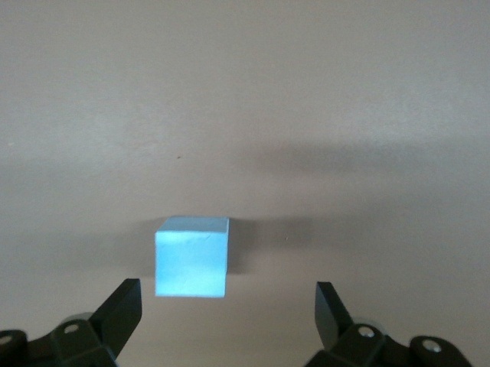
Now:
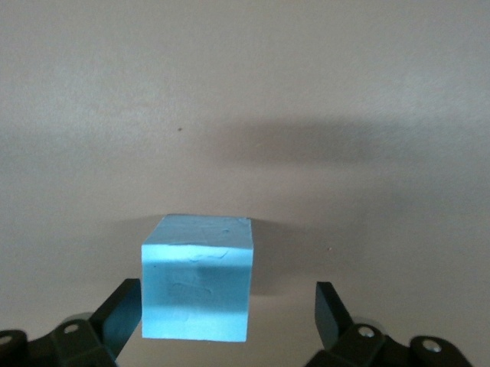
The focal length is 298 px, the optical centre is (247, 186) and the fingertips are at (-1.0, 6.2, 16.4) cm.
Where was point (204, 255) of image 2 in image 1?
[196, 237]
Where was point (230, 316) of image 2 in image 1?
[213, 279]
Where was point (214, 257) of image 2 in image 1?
[203, 238]
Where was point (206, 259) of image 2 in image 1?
[198, 240]
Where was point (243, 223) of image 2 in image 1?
[224, 220]
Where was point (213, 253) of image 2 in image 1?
[202, 236]
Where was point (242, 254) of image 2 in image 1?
[220, 236]
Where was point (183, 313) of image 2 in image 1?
[183, 277]
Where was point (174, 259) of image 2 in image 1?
[177, 240]
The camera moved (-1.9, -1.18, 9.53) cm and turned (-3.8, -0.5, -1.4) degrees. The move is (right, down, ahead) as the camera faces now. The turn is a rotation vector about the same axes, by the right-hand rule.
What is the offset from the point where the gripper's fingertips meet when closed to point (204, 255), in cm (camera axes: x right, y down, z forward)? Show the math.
In image 1: (196, 237)
Lens distortion: small
Corrected for the turn = (196, 237) rotated by (3.8, 0.5, 1.4) degrees = (198, 216)
Disparity in y = 216 - 255 = -39 px
Pixels from centre = 216 - 186 = 30 px
Depth = (focal length × move down - pixels from centre × move ahead) / disparity = (298 × (-1.18) - 30 × 9.53) / (-39) = (-351.64 - 285.9) / (-39) = -637.54 / (-39) = 16.3 cm
Right of the camera = (x - centre x) × depth / focal length = (204 - 247) × 16.3 / 298 = -2.4 cm
Down from the camera = (y - centre y) × depth / focal length = (255 - 186) × 16.3 / 298 = 3.8 cm
Offset = (right, down, depth) - fingertips = (-2.4, 3.8, 16.3) - (-1.0, 6.2, 16.4) = (-1.4, -2.4, -0.1) cm
Would the fingertips close on that exact spot? no
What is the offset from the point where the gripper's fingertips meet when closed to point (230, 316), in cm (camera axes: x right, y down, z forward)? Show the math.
In image 1: (213, 279)
Lens distortion: small
Corrected for the turn = (213, 279) rotated by (3.8, 0.5, 1.4) degrees = (214, 257)
Disparity in y = 257 - 316 = -59 px
Pixels from centre = 257 - 186 = 71 px
Depth = (focal length × move down - pixels from centre × move ahead) / disparity = (298 × (-1.18) - 71 × 9.53) / (-59) = (-351.64 - 676.63) / (-59) = -1028.27 / (-59) = 17.4 cm
Right of the camera = (x - centre x) × depth / focal length = (230 - 247) × 17.4 / 298 = -1.0 cm
Down from the camera = (y - centre y) × depth / focal length = (316 - 186) × 17.4 / 298 = 7.6 cm
Offset = (right, down, depth) - fingertips = (-1.0, 7.6, 17.4) - (-1.0, 6.2, 16.4) = (0.0, 1.4, 1.0) cm
Would the fingertips close on that exact spot? maybe
